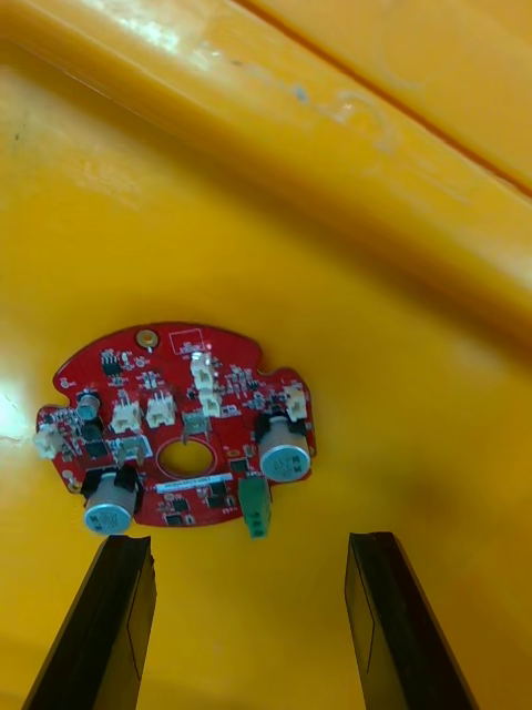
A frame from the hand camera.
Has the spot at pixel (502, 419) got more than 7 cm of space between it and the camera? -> yes
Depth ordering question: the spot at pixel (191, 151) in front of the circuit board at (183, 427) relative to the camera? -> yes
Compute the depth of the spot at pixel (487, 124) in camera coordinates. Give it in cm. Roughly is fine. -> 7 cm
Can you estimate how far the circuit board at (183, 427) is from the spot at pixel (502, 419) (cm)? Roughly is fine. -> 12 cm
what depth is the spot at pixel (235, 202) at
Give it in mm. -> 129 mm
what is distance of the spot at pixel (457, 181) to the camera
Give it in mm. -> 70 mm
